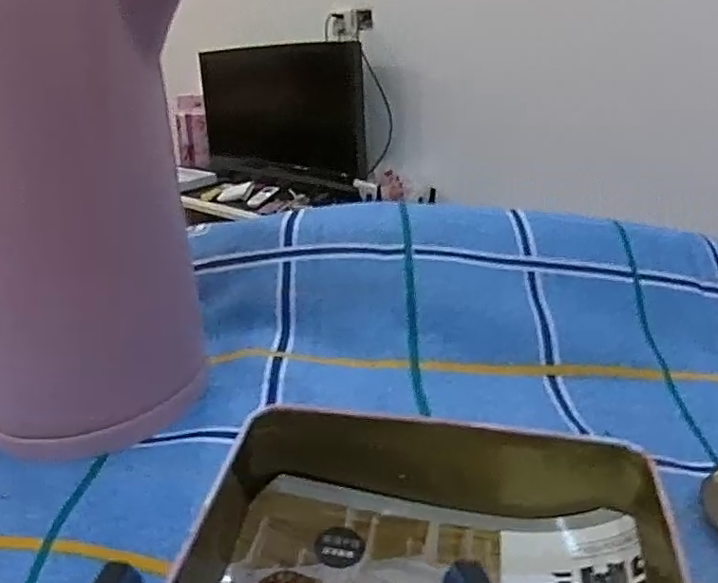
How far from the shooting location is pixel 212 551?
167 millimetres

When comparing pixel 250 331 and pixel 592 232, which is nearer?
pixel 250 331

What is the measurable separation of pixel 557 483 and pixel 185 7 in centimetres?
260.0

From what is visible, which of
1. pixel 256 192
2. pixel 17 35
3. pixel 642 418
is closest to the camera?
pixel 17 35

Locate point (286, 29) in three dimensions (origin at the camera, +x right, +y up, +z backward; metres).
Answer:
(-0.232, 0.970, -1.966)

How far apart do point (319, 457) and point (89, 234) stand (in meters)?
0.134

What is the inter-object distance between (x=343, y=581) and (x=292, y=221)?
0.850 feet

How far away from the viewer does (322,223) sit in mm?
388

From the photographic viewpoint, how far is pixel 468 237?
1.242 ft

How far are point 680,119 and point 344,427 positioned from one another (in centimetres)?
137.9

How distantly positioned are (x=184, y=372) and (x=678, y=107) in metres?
1.376

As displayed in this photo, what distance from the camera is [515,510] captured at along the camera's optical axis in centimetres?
21.5

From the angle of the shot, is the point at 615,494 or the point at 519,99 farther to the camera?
the point at 519,99

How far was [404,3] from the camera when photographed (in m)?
1.630

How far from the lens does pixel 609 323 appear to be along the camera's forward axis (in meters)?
0.344

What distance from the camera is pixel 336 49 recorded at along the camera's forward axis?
1681 millimetres

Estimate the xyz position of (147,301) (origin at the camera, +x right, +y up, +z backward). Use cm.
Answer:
(-9.6, -0.2, -25.5)

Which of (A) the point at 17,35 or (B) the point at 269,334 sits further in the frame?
(B) the point at 269,334

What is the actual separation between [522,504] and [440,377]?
11.1 centimetres

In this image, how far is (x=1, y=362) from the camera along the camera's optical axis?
0.229 m

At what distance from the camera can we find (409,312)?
1.134ft

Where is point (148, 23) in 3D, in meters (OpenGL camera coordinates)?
(-0.085, 0.122, -0.223)

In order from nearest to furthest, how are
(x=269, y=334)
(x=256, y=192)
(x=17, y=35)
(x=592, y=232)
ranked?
(x=17, y=35) → (x=269, y=334) → (x=592, y=232) → (x=256, y=192)
